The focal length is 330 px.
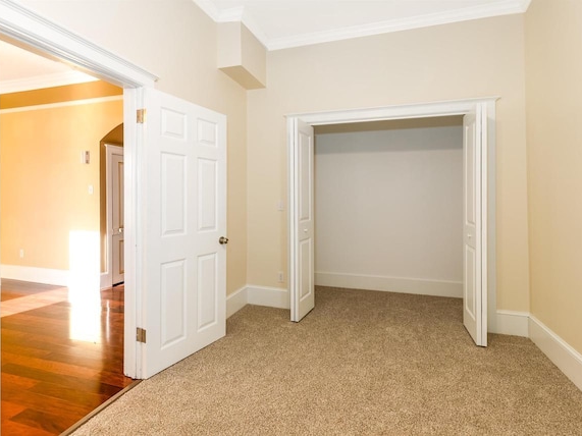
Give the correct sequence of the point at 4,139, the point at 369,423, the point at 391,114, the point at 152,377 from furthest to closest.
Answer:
the point at 4,139, the point at 391,114, the point at 152,377, the point at 369,423

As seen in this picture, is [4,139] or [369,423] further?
[4,139]

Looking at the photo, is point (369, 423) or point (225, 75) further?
point (225, 75)

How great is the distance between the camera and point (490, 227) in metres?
3.24

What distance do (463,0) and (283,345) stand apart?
370 cm

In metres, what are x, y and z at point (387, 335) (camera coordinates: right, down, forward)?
(0.96, 1.16, 3.21)

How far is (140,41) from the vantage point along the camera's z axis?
2.46 metres

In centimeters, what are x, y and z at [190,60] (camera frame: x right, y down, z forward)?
(-94, -147, 308)

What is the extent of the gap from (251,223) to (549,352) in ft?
10.6

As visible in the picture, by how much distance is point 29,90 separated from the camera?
4775mm

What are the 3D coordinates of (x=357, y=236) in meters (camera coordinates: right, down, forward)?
(1.03, 0.29, 5.05)

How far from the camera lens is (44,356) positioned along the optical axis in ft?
9.34

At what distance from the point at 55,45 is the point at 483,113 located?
3130 millimetres

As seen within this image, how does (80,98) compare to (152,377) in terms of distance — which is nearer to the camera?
(152,377)

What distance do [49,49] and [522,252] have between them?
4.05 meters

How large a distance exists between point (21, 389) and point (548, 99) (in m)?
4.58

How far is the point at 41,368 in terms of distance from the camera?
8.65 ft

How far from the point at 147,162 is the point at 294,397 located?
1958mm

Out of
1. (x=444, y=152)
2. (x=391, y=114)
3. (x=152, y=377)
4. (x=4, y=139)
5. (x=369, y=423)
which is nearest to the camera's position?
(x=369, y=423)

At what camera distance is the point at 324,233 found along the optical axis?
17.2 ft

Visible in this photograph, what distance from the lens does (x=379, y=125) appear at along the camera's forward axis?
4436mm

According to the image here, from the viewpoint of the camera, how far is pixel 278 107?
160 inches

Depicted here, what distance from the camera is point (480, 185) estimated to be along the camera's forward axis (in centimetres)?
284
